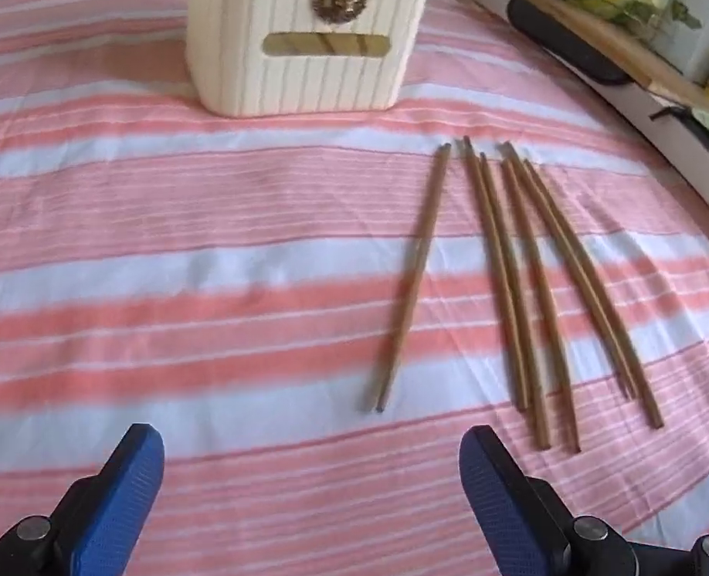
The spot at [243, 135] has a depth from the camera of 30 centimeters.
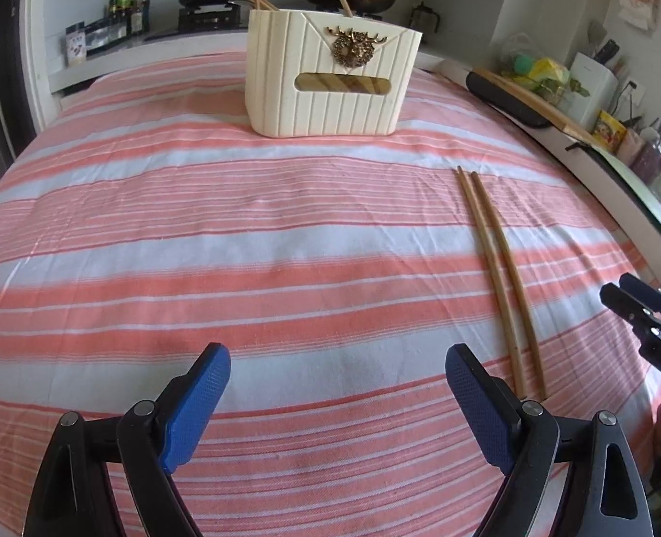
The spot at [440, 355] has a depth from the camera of 14 centimeters.
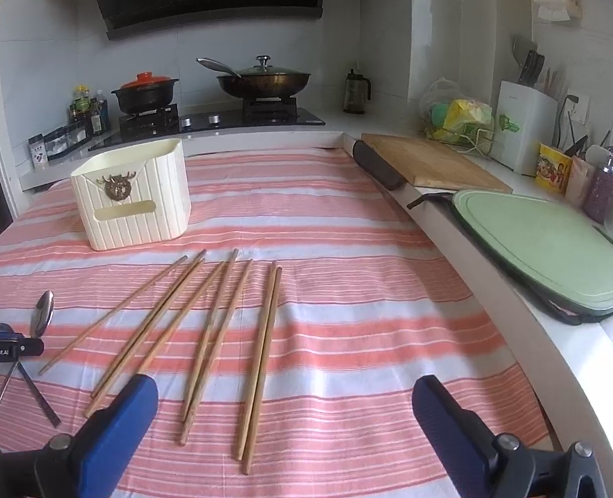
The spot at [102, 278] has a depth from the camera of 33 centimeters.
